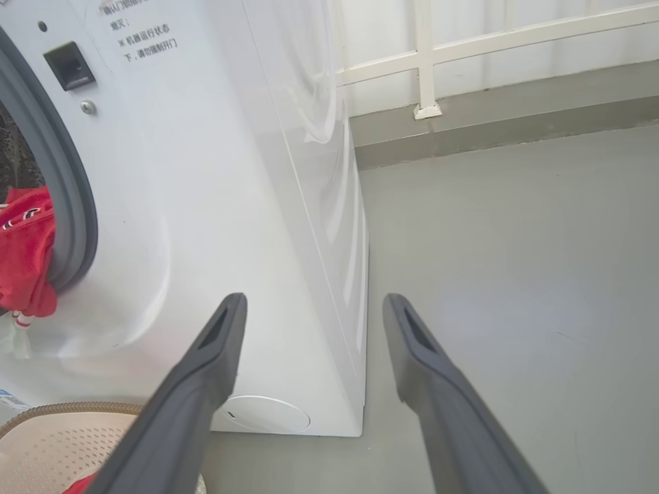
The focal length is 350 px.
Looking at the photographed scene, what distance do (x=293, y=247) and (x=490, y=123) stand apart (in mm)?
744

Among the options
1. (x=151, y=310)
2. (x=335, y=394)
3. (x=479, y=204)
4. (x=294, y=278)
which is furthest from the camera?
(x=479, y=204)

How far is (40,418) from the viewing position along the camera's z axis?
1.240 ft

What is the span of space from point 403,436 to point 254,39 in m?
0.407

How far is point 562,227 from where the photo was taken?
60.0 centimetres

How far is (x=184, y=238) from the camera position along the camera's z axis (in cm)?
21.0

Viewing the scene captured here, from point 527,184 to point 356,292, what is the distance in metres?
0.472

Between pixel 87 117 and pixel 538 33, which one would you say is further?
pixel 538 33

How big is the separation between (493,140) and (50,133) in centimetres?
83.8

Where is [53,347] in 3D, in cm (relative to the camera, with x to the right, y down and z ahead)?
(-28.8, 10.6, 33.3)

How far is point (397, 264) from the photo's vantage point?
24.35 inches

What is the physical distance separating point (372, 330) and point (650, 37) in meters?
0.947

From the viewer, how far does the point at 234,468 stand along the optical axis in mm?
401

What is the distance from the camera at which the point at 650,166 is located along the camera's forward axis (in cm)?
65.5

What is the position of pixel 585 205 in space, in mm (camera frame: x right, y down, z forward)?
(445, -73, 623)

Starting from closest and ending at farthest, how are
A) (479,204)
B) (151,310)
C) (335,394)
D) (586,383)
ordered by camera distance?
(151,310) < (335,394) < (586,383) < (479,204)

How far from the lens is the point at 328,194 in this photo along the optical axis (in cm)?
32.2

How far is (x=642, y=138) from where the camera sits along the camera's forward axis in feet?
2.381

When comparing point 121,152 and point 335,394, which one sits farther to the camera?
point 335,394

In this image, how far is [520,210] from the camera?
25.59 inches

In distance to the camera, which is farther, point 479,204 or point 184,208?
point 479,204

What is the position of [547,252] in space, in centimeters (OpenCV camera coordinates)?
(34.5, 0.8, 56.7)

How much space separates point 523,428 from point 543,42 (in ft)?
2.572
